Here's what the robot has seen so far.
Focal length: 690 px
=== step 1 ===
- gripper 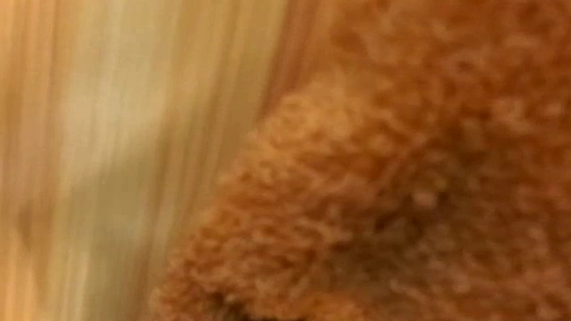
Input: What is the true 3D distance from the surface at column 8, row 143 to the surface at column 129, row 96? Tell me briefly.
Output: Around 0.9 in.
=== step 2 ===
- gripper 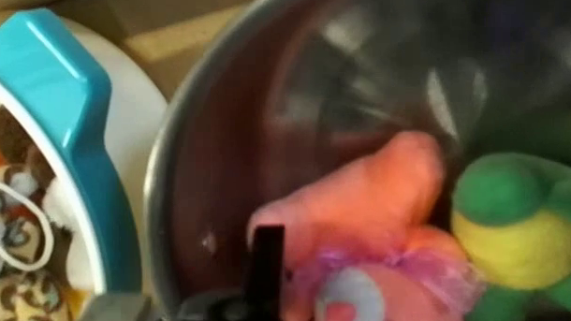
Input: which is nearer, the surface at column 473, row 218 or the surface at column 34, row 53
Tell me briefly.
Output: That would be the surface at column 473, row 218.
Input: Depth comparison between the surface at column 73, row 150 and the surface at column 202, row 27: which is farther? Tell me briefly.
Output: I'd go with the surface at column 202, row 27.
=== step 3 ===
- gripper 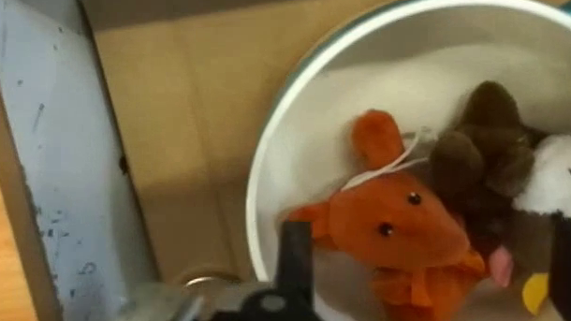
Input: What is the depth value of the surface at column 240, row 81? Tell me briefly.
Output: Maybe 9.9 in.
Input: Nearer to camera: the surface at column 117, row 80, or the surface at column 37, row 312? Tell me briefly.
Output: Looks like the surface at column 37, row 312.
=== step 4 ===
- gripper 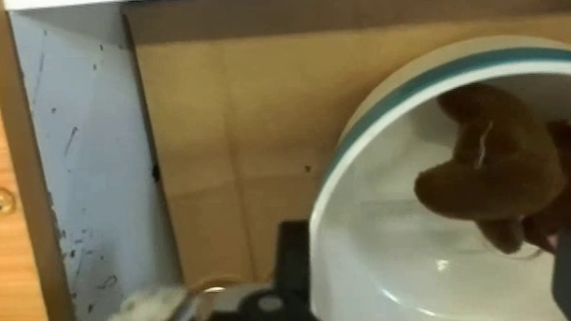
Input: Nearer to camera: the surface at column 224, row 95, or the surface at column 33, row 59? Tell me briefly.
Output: the surface at column 33, row 59
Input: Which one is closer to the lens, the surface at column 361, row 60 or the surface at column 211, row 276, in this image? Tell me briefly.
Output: The closer one is the surface at column 361, row 60.
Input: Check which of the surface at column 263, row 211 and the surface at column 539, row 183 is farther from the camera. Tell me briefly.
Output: the surface at column 263, row 211
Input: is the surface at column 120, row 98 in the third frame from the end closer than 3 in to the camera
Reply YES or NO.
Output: NO.
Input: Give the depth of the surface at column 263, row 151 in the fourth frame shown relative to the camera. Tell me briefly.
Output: Close to 10.3 in.
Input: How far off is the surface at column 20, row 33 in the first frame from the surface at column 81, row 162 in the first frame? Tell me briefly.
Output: ~0.9 in
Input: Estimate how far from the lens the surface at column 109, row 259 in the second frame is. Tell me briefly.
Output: 7.5 in or so.
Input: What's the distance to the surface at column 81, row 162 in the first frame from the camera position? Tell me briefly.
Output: Maybe 4.8 in.
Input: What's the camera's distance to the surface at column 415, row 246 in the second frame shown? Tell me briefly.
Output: The surface at column 415, row 246 in the second frame shown sits about 6.2 in away.
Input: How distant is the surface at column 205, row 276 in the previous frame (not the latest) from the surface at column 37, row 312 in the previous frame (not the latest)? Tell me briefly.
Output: About 3.8 in, straight-line.
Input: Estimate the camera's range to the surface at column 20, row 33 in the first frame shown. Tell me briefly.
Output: About 4.5 in.
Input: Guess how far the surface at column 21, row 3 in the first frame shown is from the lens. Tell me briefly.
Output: Maybe 4.4 in.
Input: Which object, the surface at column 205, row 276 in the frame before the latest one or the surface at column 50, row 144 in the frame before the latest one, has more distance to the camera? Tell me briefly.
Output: The surface at column 205, row 276 in the frame before the latest one, by depth.
